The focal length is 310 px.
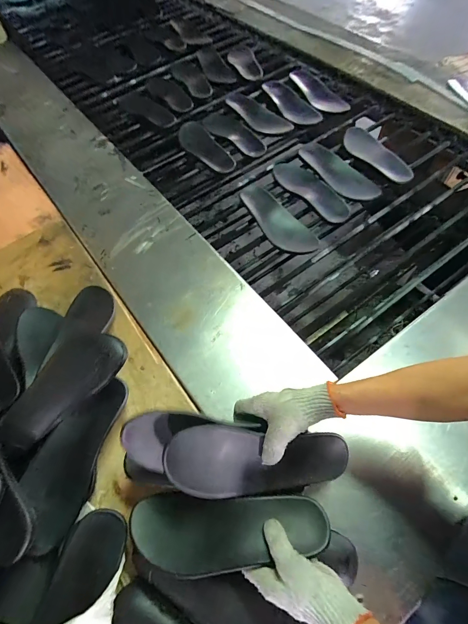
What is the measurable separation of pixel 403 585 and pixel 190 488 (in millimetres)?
333

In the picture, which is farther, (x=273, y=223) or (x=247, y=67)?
(x=247, y=67)

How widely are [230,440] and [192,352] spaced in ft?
0.781

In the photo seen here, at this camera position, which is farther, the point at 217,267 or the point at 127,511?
the point at 217,267

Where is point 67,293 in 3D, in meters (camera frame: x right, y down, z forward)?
(-0.377, -0.034, 0.705)

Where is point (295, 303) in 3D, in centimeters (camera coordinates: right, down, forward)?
(21.8, -2.1, 109.6)

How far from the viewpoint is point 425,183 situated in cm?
87.7

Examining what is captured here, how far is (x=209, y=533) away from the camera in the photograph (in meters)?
0.382

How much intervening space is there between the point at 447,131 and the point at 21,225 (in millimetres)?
1173

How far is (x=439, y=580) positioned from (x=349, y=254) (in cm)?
86.9

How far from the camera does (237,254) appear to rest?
1059 mm

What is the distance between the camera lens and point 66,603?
1.130 ft

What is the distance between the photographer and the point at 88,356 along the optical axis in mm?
524

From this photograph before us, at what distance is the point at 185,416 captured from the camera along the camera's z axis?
1.331 ft

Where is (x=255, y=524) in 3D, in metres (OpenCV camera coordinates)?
(0.028, 0.288, 0.386)

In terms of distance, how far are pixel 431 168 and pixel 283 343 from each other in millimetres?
743

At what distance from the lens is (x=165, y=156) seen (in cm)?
100.1

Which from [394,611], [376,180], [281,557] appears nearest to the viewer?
[281,557]

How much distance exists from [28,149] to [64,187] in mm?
221

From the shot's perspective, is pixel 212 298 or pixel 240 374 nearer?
pixel 240 374

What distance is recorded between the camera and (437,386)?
0.352 meters

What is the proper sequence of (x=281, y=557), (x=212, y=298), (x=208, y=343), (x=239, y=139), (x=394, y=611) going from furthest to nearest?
(x=239, y=139)
(x=212, y=298)
(x=208, y=343)
(x=394, y=611)
(x=281, y=557)

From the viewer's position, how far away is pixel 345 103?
1018 mm
